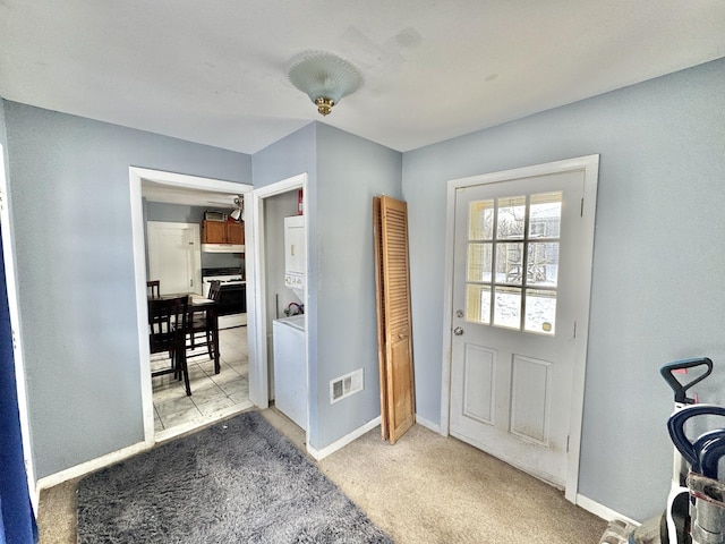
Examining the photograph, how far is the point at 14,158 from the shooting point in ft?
5.61

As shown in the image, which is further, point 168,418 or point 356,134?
point 168,418

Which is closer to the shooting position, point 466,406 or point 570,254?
point 570,254

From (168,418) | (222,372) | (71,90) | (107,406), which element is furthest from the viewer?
(222,372)

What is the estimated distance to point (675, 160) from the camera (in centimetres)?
141

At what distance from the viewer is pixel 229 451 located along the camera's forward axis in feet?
7.22

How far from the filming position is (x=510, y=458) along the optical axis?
2084mm

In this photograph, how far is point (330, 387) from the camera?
2203mm

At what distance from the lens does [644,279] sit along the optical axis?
152cm

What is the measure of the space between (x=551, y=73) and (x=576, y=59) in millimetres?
116

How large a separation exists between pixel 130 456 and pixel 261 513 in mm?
1204

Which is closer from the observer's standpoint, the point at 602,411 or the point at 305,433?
the point at 602,411

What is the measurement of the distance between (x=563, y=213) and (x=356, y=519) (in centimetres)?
212

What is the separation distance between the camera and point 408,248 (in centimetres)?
258

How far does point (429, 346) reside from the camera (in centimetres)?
250

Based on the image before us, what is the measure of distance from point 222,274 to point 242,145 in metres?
3.95

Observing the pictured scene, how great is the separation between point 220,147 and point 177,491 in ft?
8.12

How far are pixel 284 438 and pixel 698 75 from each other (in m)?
3.24

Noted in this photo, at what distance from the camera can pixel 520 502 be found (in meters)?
1.78

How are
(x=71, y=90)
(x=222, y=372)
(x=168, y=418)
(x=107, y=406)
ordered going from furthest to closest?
(x=222, y=372) → (x=168, y=418) → (x=107, y=406) → (x=71, y=90)

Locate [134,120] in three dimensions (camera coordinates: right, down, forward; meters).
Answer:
(-1.50, -0.99, 1.96)

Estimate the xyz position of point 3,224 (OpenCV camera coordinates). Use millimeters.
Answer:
(-1860, -244, 1544)

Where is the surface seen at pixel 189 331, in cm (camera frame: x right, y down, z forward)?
(-193, 66, 332)
